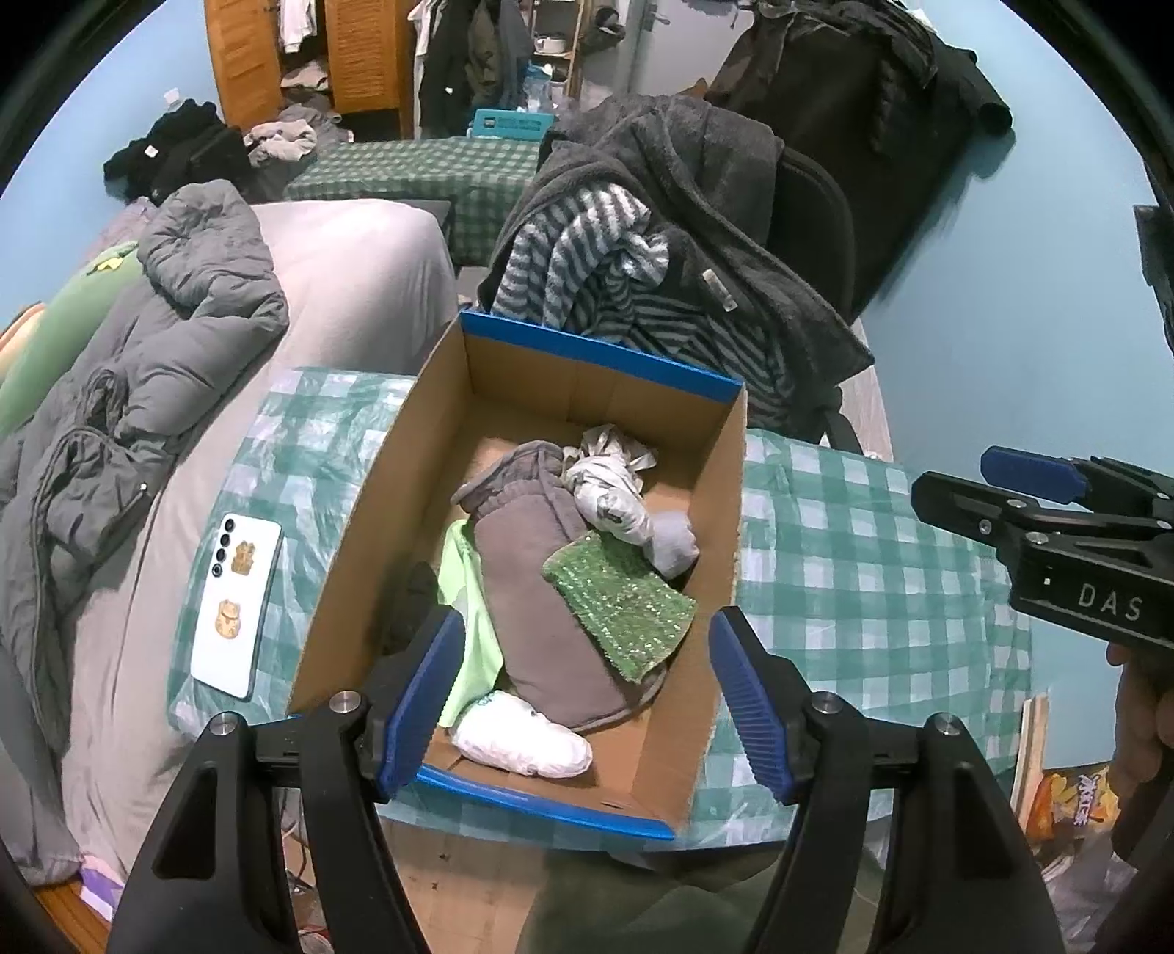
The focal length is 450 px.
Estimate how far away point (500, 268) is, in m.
0.474
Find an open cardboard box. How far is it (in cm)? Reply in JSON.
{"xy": [602, 352], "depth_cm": 31.7}
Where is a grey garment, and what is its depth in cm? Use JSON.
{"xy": [543, 587], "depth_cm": 29.4}
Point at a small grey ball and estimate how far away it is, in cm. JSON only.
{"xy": [672, 543], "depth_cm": 31.1}
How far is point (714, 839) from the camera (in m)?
0.269
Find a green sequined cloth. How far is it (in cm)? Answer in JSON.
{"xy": [621, 605], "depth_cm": 29.6}
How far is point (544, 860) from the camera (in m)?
0.767
